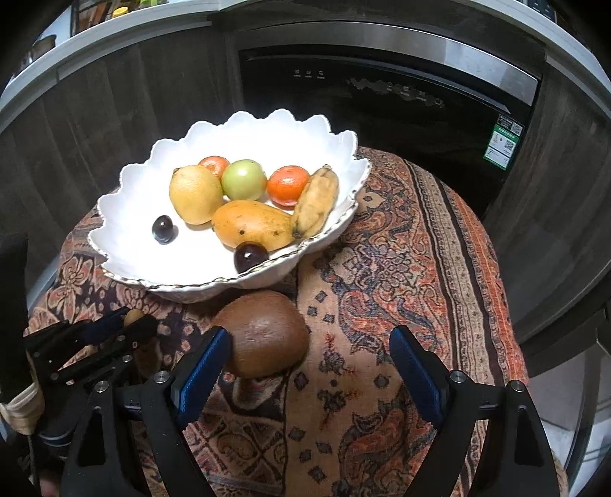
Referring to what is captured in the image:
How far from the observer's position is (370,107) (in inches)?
13.35

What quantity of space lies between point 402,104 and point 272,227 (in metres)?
0.320

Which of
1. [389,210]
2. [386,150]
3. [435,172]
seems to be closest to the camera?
[389,210]

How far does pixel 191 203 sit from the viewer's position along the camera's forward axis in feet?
0.634

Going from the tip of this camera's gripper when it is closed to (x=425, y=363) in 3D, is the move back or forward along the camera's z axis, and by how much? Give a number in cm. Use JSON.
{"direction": "back", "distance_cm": 4.9}

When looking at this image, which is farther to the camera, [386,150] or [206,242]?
[386,150]

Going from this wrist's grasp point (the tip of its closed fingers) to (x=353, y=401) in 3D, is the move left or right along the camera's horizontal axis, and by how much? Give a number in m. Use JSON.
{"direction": "right", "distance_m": 0.028}

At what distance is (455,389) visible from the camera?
6.2 centimetres

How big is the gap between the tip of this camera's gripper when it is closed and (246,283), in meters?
0.045

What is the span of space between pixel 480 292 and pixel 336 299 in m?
0.146

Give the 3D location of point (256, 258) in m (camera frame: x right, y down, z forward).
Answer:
(-0.037, -0.003, 0.166)

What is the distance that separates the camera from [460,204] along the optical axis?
10.47 inches

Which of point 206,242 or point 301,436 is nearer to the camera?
point 301,436

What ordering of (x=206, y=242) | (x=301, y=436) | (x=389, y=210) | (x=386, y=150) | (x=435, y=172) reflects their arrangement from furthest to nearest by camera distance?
(x=386, y=150)
(x=435, y=172)
(x=389, y=210)
(x=206, y=242)
(x=301, y=436)

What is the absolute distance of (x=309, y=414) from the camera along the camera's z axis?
131mm

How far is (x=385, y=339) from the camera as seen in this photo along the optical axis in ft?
0.531

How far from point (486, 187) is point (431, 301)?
0.286 m

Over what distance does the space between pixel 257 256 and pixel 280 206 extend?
3.54 inches

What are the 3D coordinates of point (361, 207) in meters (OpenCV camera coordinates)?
(0.059, -0.061, 0.252)

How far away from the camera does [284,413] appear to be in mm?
132

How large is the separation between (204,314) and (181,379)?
4.48 inches

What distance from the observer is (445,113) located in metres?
0.267

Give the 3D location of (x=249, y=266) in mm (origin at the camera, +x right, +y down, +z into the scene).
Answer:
(-42, 3, 165)

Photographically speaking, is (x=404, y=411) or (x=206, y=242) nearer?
(x=404, y=411)

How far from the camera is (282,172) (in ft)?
0.727

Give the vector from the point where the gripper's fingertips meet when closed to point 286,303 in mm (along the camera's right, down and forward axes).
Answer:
(-14, -12, 9)

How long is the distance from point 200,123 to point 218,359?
320mm
